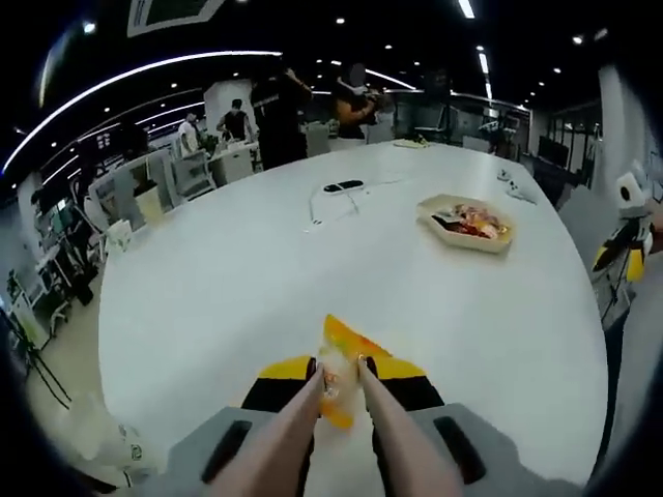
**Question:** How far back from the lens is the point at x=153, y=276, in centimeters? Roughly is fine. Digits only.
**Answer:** 32

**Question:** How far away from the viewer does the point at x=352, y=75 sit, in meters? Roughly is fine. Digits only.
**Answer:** 1.36

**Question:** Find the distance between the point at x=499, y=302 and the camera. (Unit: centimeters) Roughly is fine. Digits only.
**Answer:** 23

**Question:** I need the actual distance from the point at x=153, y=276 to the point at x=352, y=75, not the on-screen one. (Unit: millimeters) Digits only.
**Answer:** 1905

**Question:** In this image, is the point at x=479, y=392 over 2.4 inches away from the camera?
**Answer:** Yes.

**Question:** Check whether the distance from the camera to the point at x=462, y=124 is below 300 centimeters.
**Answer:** No.

